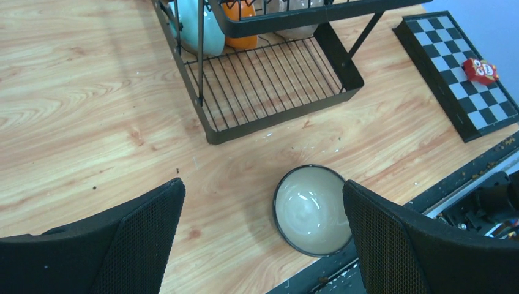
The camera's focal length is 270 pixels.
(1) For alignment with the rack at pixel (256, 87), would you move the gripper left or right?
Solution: left
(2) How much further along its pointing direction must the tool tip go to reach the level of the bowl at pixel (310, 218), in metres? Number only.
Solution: 0.099
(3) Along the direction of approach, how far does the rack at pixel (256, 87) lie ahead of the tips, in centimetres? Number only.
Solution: 31.6
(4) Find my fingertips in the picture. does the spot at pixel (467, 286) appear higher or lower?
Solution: lower
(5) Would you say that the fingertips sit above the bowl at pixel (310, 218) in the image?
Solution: yes
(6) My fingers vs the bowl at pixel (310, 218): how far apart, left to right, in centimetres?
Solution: 7.0 right
